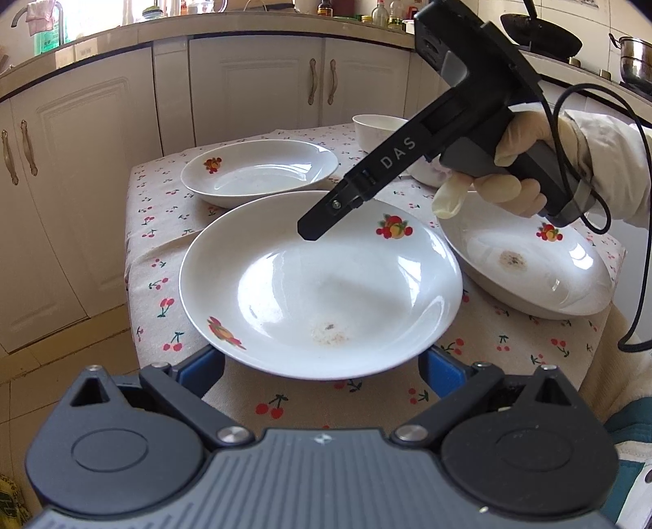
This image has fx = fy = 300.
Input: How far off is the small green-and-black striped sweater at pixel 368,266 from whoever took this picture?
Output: I can't find the small green-and-black striped sweater in this picture.
